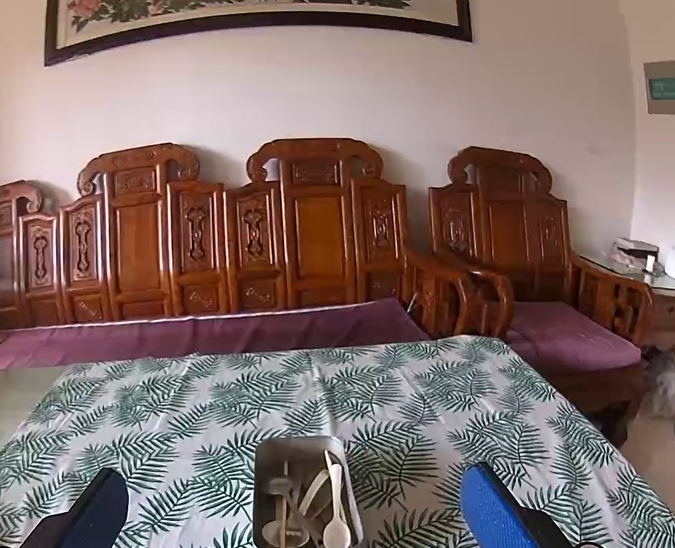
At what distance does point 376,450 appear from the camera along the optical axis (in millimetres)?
598

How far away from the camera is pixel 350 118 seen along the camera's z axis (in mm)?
1577

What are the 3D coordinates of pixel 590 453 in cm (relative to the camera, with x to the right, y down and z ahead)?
(44.4, 27.8, 56.4)

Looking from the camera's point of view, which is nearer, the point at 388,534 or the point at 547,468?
the point at 388,534

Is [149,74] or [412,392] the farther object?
[149,74]

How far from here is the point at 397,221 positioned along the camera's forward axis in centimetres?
161.3

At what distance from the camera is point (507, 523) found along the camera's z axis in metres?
0.08

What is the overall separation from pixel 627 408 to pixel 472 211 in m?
0.99

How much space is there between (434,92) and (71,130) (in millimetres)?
1493

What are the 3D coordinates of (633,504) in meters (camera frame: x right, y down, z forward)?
(0.463, 0.311, 0.436)

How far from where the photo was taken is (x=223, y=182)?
155.9 cm

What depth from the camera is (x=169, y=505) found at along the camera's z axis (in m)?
0.46

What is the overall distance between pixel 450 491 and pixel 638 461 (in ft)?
4.13

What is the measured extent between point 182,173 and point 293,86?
547mm

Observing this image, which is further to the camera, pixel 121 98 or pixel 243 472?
pixel 121 98

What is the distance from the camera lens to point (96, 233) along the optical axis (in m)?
1.45

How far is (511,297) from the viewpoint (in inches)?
42.95

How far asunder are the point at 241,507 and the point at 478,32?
1927 millimetres

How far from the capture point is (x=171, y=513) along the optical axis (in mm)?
443

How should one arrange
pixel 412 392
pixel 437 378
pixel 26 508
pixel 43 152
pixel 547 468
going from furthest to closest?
pixel 43 152, pixel 437 378, pixel 412 392, pixel 547 468, pixel 26 508

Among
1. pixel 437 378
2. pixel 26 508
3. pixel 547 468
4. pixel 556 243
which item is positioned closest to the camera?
pixel 26 508

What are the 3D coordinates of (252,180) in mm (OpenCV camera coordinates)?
(-313, -364, 1541)

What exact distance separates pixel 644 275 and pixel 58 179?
2.61 meters
